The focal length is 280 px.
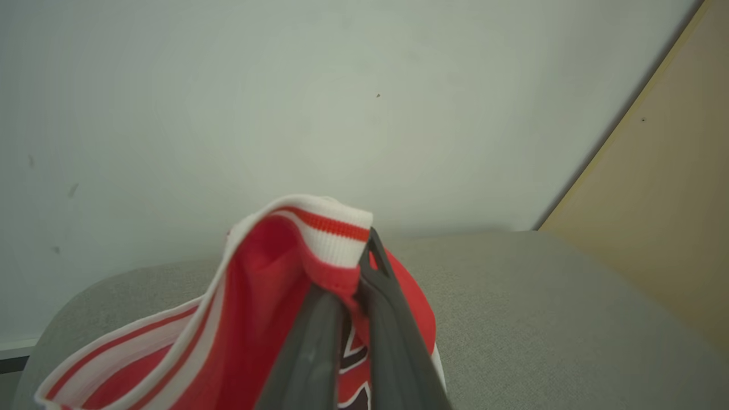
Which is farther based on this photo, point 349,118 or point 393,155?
point 393,155

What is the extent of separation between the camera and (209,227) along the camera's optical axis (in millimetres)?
411

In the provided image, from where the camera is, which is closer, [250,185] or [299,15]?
[299,15]

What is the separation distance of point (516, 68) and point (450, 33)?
5.68 inches

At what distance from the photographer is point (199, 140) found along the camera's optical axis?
33.3cm

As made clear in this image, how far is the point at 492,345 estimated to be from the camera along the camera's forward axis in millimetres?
252

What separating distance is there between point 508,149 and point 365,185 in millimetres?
302

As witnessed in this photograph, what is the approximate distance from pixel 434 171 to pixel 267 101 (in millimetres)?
305

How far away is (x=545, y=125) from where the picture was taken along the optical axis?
552mm

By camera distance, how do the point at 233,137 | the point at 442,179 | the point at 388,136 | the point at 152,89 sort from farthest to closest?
the point at 442,179 → the point at 388,136 → the point at 233,137 → the point at 152,89

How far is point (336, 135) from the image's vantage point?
15.55 inches

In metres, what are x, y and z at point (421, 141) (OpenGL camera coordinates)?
(0.090, 0.136, -0.457)

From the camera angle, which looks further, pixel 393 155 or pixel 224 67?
pixel 393 155

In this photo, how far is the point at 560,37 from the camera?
1.366 ft

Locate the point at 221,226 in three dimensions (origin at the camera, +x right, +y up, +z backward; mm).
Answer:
(-221, -5, -417)

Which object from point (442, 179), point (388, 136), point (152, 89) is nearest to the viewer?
point (152, 89)

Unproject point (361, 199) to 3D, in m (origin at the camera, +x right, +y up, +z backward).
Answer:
(-0.010, 0.044, -0.484)

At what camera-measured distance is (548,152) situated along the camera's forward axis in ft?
2.031

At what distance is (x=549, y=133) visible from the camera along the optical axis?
575 mm

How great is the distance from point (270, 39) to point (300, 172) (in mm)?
169

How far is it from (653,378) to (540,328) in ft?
0.459

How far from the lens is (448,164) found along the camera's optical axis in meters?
0.509

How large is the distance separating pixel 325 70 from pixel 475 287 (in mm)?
316
